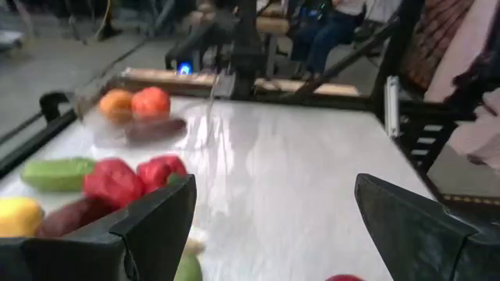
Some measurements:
How far would the fingers have to move in a straight line to touch the green fruit seen at 51,175? No need to be exact.
405 millimeters.

